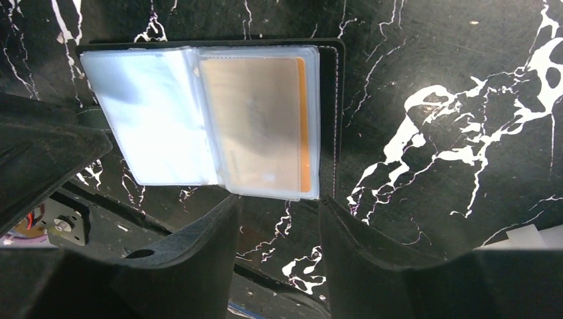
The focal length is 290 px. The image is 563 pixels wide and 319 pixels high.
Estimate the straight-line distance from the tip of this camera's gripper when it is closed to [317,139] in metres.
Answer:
0.040

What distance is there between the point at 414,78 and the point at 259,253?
0.189 metres

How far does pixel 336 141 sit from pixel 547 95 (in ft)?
0.320

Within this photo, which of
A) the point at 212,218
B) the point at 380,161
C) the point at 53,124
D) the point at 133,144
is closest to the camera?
the point at 212,218

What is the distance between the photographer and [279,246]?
243 mm

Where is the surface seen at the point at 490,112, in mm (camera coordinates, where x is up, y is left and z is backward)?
(24, -101, -138)

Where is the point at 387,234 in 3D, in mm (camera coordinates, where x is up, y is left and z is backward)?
(-51, -74, -203)

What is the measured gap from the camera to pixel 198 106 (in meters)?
0.168

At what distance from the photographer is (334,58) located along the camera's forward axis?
0.142m

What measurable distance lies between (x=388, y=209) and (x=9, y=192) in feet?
0.653

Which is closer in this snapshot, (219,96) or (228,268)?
(228,268)

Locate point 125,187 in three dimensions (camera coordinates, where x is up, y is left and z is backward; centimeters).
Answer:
(-2.2, 13.7, -25.0)

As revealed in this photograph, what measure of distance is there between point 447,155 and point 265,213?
0.426 feet

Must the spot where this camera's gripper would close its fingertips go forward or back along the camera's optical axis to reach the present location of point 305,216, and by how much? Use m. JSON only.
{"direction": "forward", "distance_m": 0.064}

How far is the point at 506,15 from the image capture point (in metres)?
0.115

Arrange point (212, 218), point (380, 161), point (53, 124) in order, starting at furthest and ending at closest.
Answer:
point (380, 161)
point (53, 124)
point (212, 218)

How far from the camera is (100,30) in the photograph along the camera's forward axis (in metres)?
0.165

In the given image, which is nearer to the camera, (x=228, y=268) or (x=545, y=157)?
(x=228, y=268)

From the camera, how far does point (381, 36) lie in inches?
5.15

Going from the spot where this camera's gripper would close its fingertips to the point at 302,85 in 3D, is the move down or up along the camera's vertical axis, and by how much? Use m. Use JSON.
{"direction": "up", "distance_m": 0.057}

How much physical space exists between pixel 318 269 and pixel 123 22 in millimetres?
227

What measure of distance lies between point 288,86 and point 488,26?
8.9 cm

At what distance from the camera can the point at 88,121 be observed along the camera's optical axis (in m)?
0.213

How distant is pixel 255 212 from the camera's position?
8.87 inches

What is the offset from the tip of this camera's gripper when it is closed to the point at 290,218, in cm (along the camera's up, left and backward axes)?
(-2.3, -0.8, -6.9)

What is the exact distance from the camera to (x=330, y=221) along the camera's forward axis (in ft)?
0.353
